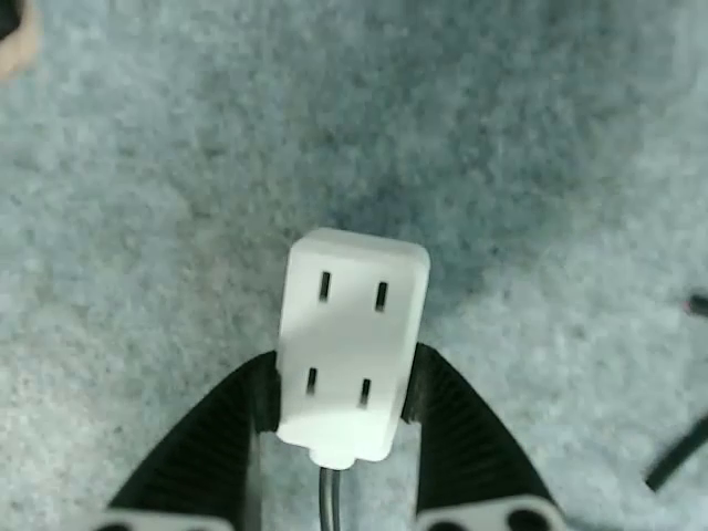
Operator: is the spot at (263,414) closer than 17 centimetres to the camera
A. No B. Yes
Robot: B
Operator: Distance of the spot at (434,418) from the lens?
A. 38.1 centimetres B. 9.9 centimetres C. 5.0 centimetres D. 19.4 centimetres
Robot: B
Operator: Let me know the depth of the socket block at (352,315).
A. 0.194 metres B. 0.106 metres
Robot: B
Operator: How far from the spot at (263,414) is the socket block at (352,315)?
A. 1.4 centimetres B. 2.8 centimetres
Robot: B
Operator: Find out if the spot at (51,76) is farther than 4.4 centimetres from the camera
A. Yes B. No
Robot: A
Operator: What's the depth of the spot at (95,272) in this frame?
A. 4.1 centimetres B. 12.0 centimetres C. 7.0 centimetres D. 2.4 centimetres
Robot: B
